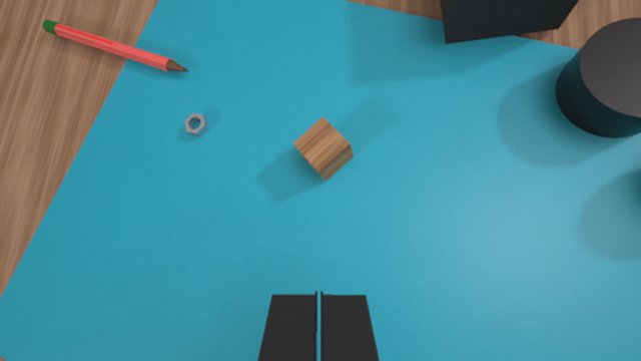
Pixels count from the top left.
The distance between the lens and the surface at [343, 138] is 186 millimetres.
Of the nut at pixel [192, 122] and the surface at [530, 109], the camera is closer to the surface at [530, 109].
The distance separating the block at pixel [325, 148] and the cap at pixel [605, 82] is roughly 136 millimetres.
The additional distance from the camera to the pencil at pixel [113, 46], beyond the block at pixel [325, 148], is 64 millimetres.
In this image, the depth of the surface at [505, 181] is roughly 187 millimetres.
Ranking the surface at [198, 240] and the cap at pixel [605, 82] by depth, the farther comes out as the surface at [198, 240].
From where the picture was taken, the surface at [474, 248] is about 182 millimetres away.
